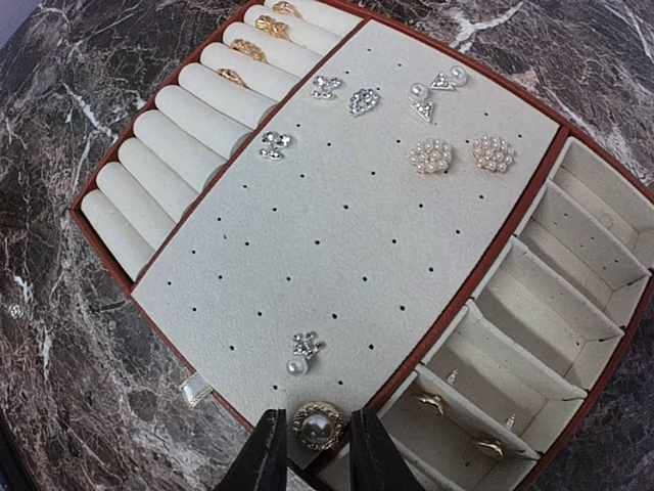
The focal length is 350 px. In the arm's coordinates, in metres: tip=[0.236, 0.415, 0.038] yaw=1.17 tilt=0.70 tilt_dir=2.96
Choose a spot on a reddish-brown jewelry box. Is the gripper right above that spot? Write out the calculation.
Reddish-brown jewelry box: pixel (568, 130)
Going straight down, the gripper lands at: (319, 422)
Offset right in the image ≈ 0.093 m
Offset up in the image ≈ 0.094 m
Image right, in the arm's axes = (cos(yaw), sin(yaw)) = (cos(1.17), sin(1.17)) = (0.390, 0.921)
Image up, in the arm's axes = (-sin(yaw), cos(yaw)) = (-0.921, 0.390)
Move = offset right · image right + offset up · image up = 0.093 · (0.390, 0.921) + 0.094 · (-0.921, 0.390) = (-0.050, 0.122) m
Target = tip + move = (0.236, 0.415) + (-0.050, 0.122) = (0.186, 0.537) m
Length of the move = √((-0.050)² + 0.122²) = 0.132 m
Lined up (within 0.02 m)? 0.132 ≥ 0.02, so no
